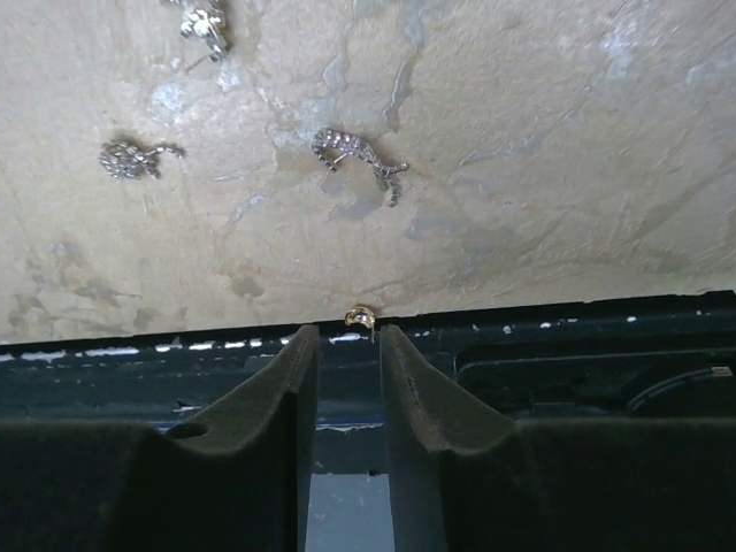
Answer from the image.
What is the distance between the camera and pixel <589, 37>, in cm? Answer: 13.6 centimetres
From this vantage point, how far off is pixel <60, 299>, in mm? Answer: 219 millimetres
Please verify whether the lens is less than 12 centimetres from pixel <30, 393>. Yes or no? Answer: no
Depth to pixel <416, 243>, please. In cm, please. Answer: 18.6 centimetres
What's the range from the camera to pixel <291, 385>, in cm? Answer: 9.6 centimetres
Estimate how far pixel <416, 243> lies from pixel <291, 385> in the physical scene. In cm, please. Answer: 10.1 centimetres
